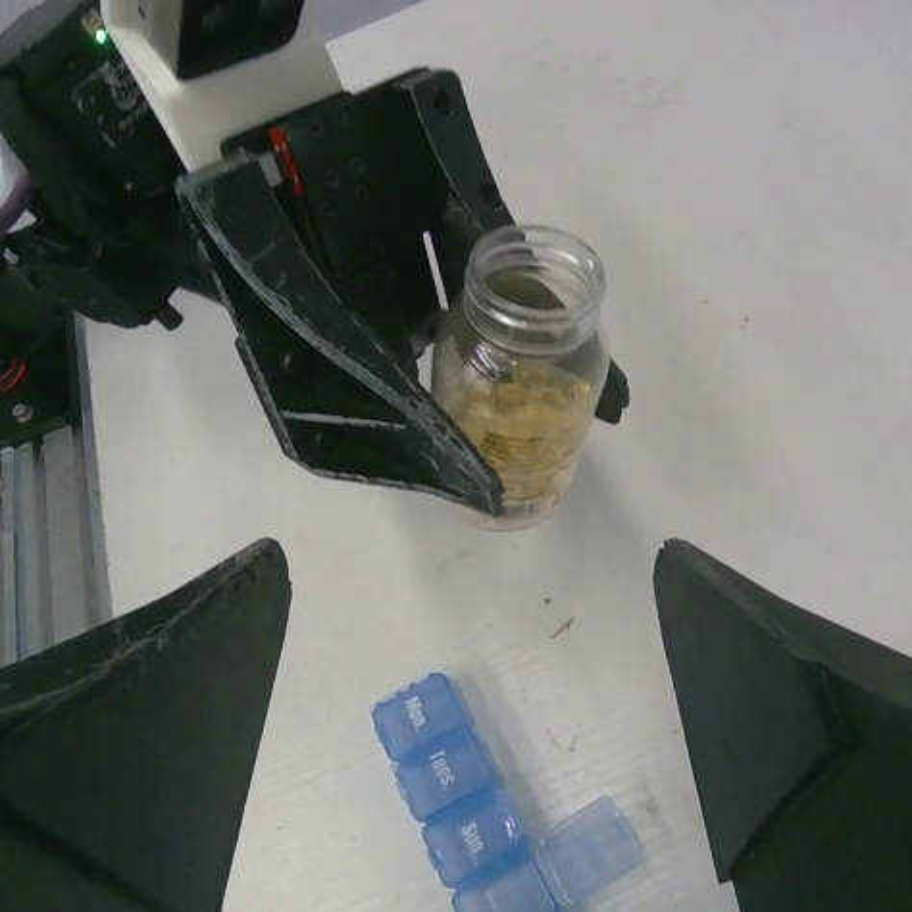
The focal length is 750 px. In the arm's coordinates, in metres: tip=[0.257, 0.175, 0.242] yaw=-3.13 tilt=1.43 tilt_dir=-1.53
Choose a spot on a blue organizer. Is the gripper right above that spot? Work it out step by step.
Blue organizer: at (508, 880)
Spot straight below the gripper: (578, 760)
Gap right in the picture ≈ -0.030 m
Gap up in the picture ≈ -0.049 m
Picture right, in the arm's axes = (cos(yaw), sin(yaw)) = (cos(-3.13), sin(-3.13)) = (-1.000, -0.012)
Picture up, in the arm's axes = (-sin(yaw), cos(yaw)) = (0.012, -1.000)
Move = gap right × picture right + gap up × picture up = -0.030 × (-1.000, -0.012) + (-0.049) × (0.012, -1.000) = (0.029, 0.049) m
Target = tip + move = (0.257, 0.175) + (0.029, 0.049) = (0.286, 0.224) m
Length of the move = √(0.029² + 0.049²) = 0.057 m
Lined up (within 0.02 m)? 0.057 ≥ 0.02, so no
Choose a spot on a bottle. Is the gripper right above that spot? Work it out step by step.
Bottle: at (522, 356)
Spot straight below the gripper: (578, 760)
Gap right in the picture ≈ 0.010 m (measured parallel to the ground, though from here the point appears left of the landing spot)
Gap up in the picture ≈ 0.064 m
Picture right, in the arm's axes = (cos(yaw), sin(yaw)) = (cos(-3.13), sin(-3.13)) = (-1.000, -0.012)
Picture up, in the arm's axes = (-sin(yaw), cos(yaw)) = (0.012, -1.000)
Move = gap right × picture right + gap up × picture up = 0.010 × (-1.000, -0.012) + 0.064 × (0.012, -1.000) = (-0.009, -0.064) m
Target = tip + move = (0.257, 0.175) + (-0.009, -0.064) = (0.248, 0.111) m
Length of the move = √((-0.009)² + (-0.064)²) = 0.065 m
Lined up (within 0.02 m)? 0.065 ≥ 0.02, so no
